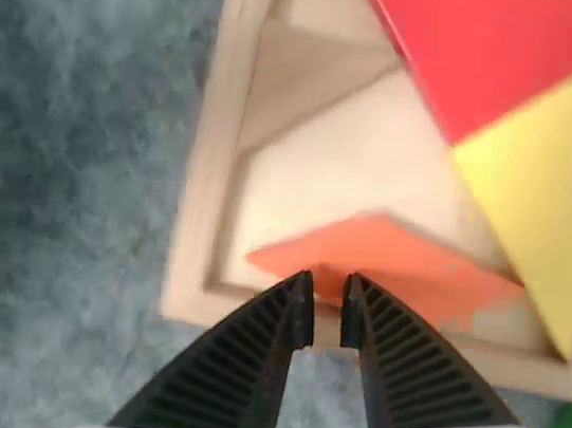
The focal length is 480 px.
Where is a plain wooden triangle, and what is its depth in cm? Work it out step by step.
Pixel: (307, 71)
Edges: (272, 20), (321, 109)
Size in pixels = √((321 − 272)² + (109 − 20)²) = 102 px
Real size ≈ 2.5 cm
Distance = focal length × real size ÷ size in pixels = 480 × 2.5 ÷ 102 = 11.8 cm
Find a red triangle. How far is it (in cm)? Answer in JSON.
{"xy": [490, 33], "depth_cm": 11.8}
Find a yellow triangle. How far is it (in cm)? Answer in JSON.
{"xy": [551, 171], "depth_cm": 12.2}
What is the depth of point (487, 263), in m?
0.132
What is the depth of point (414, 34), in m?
0.117
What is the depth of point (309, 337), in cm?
11.3
